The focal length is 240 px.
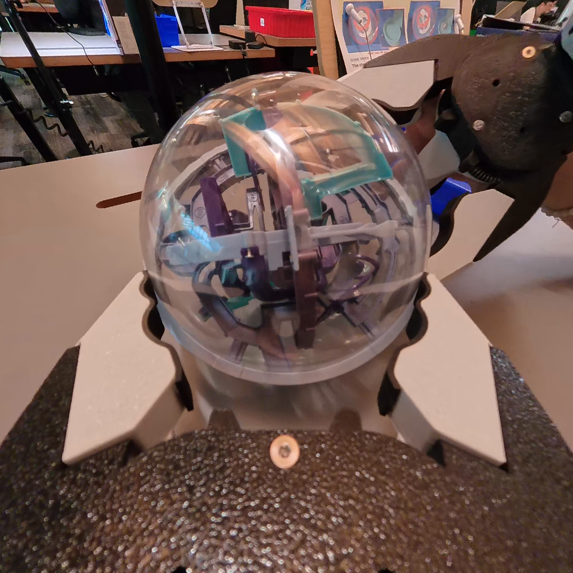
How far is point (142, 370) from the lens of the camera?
71 mm

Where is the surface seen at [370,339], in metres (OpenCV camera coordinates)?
(0.039, 0.025, 0.113)

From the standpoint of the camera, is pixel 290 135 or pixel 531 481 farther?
pixel 290 135

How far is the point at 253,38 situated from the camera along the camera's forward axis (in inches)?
54.49

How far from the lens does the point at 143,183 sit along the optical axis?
0.35 m

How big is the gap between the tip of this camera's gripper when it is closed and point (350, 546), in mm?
127

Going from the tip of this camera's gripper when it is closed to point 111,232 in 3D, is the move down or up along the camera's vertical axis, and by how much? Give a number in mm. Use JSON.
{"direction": "up", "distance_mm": 46}

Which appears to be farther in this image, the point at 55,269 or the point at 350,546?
the point at 55,269

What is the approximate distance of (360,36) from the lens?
32.6cm

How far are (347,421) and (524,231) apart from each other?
1.298 ft

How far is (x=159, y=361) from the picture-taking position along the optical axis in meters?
0.07

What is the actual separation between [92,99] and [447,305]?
171.77 inches

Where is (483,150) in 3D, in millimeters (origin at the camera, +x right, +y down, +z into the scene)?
(111, -77, 135)

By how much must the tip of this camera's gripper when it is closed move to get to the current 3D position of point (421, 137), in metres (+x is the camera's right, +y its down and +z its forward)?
(0.097, -0.092, 0.019)

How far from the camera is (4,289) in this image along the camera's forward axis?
21.4cm

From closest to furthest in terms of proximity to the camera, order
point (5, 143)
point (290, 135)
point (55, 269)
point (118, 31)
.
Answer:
point (290, 135) → point (55, 269) → point (118, 31) → point (5, 143)

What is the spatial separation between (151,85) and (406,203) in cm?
71.6

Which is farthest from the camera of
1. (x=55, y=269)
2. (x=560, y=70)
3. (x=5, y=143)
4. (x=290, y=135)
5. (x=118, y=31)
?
(x=5, y=143)

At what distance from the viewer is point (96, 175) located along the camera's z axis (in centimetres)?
35.3

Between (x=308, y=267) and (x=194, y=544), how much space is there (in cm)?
7.5

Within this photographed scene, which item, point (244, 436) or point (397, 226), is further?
point (397, 226)

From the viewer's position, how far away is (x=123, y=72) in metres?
1.11

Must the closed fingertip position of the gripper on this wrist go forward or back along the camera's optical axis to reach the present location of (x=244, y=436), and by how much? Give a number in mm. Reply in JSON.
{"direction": "back", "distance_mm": 100}

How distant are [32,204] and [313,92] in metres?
0.38

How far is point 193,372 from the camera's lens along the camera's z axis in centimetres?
17.4

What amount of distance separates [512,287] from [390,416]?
26.3cm

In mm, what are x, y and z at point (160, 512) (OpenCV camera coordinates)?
(-22, 39, 42)
